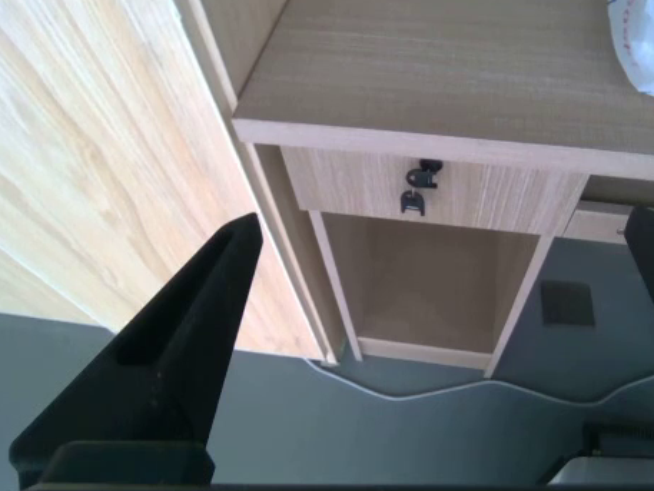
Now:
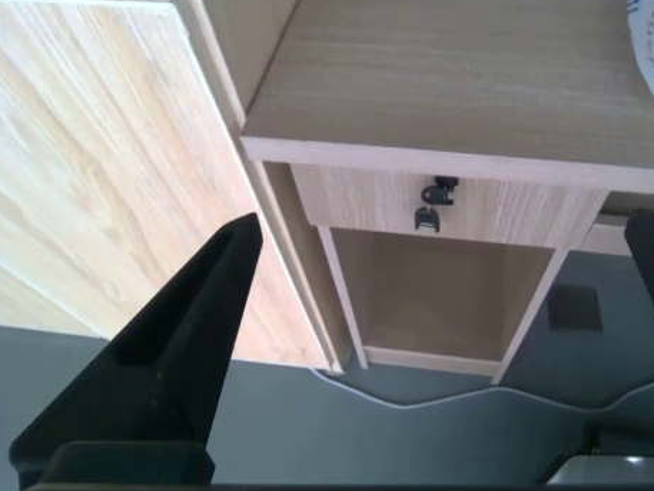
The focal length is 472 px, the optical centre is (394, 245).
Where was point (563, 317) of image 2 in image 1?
[555, 311]
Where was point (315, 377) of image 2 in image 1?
[310, 368]
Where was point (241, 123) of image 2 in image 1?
[232, 106]
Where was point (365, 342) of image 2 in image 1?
[359, 333]
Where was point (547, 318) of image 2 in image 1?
[540, 312]
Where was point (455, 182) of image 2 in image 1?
[439, 165]
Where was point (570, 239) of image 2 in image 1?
[553, 225]
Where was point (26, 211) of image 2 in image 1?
[26, 194]
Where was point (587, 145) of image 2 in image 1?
[566, 129]
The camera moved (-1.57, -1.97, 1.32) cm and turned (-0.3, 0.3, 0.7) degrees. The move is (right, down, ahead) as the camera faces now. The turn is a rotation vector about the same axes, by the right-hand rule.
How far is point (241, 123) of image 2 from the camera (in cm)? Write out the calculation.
In image 1: (232, 106)
Lens distortion: small
With the camera's turn undone = (232, 106) rotated by (0.3, -0.3, -0.7) degrees = (227, 105)
Shift in y = 105 - 123 = -18 px
Pixels from centre = 105 - 245 = -140 px
Depth = (focal length * move down - pixels from centre * move ahead) / shift = (472 * (-1.97) - (-140) * 1.32) / (-18) = (-929.84 - (-184.8)) / (-18) = -745.04 / (-18) = 41.4 cm
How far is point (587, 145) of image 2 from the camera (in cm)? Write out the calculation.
In image 1: (566, 129)
Lens distortion: small
With the camera's turn undone = (566, 129) rotated by (0.3, -0.3, -0.7) degrees = (562, 125)
Shift in x = 562 - 587 = -25 px
Pixels from centre = 562 - 394 = 168 px
Depth = (focal length * move right - pixels from centre * move ahead) / shift = (472 * (-1.57) - 168 * 1.32) / (-25) = (-741.04 - 221.76) / (-25) = -962.8 / (-25) = 38.5 cm
